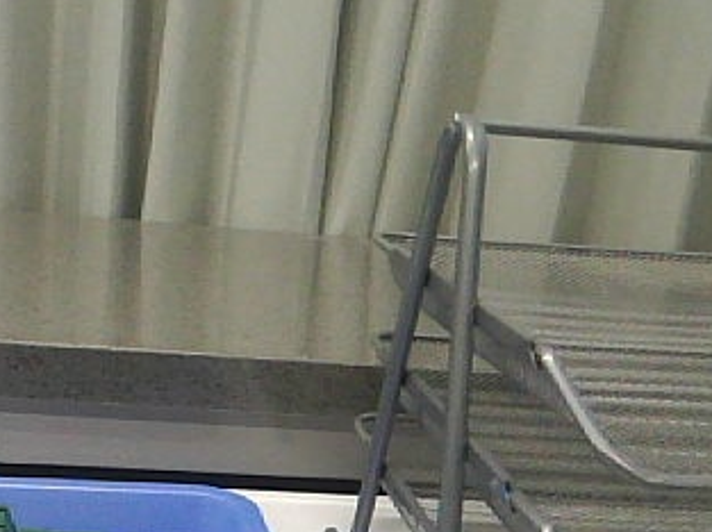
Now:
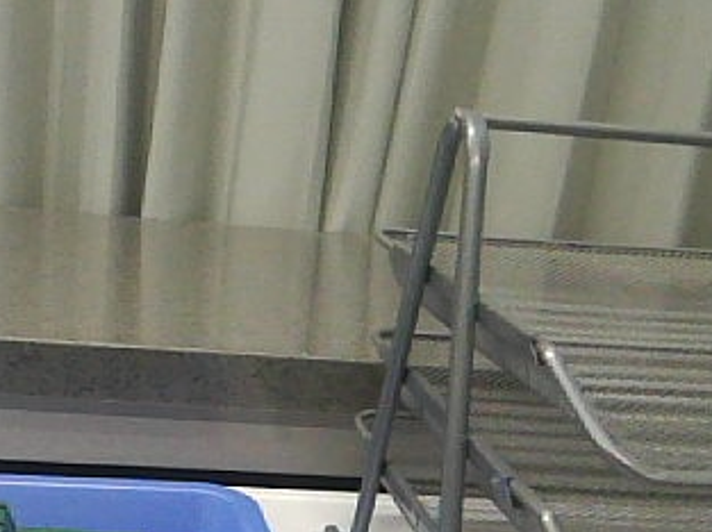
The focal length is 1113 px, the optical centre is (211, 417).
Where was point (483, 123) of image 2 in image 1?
[481, 128]
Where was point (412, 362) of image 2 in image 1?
[412, 365]
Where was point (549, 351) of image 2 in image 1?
[547, 354]
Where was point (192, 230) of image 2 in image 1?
[192, 233]
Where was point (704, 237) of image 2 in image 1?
[704, 239]
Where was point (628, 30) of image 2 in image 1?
[627, 33]
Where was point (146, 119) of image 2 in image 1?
[146, 122]
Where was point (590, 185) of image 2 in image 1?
[589, 188]
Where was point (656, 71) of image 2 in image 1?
[655, 74]
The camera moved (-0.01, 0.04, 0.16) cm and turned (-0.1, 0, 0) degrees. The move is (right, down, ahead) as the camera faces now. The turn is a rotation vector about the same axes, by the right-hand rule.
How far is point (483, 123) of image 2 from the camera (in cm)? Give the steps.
In image 1: (481, 128)
Lens distortion: small
Without the rotation = (481, 128) rotated by (0.1, 0, 0) degrees = (481, 126)
Disparity in y = 126 - 123 = 3 px, too small to triangulate
Depth ~ 48.4 cm
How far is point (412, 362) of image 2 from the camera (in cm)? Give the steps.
In image 1: (412, 365)
Lens distortion: small
Without the rotation = (412, 365) rotated by (0.1, 0, 0) degrees = (412, 363)
Disparity in y = 363 - 362 = 1 px, too small to triangulate
Depth ~ 61.9 cm
